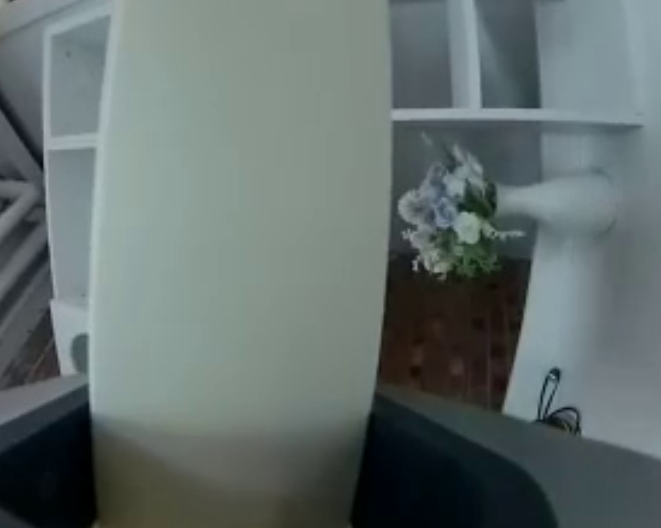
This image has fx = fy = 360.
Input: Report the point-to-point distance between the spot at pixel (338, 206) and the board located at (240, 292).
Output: about 25 millimetres
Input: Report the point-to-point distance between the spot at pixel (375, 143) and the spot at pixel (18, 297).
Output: about 1672 millimetres
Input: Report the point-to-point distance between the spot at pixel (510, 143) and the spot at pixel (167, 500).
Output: about 756 millimetres
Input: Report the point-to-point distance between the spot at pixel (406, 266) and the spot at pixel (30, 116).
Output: about 1627 millimetres
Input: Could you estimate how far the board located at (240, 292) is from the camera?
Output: about 66 millimetres
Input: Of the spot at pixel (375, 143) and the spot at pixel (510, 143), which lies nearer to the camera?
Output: the spot at pixel (375, 143)
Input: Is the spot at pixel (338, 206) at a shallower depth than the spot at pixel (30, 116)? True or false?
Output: true
